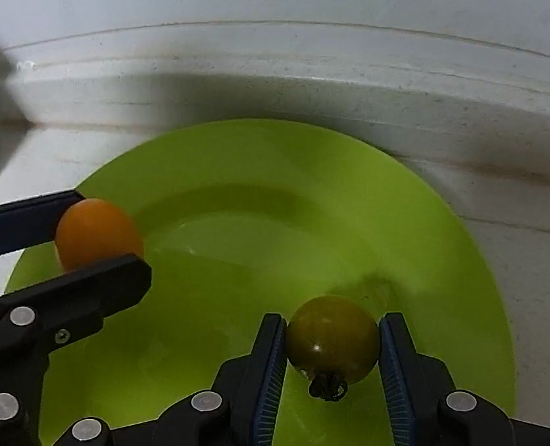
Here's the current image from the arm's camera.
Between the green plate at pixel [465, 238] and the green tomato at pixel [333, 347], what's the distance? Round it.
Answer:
approximately 7 centimetres
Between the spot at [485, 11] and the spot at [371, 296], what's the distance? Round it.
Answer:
approximately 12 centimetres
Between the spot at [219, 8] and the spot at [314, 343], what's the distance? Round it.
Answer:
approximately 15 centimetres
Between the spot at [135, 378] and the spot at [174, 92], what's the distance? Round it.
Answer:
approximately 14 centimetres
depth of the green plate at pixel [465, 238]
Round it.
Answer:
approximately 14 centimetres
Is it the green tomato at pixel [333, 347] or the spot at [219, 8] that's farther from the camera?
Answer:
the spot at [219, 8]
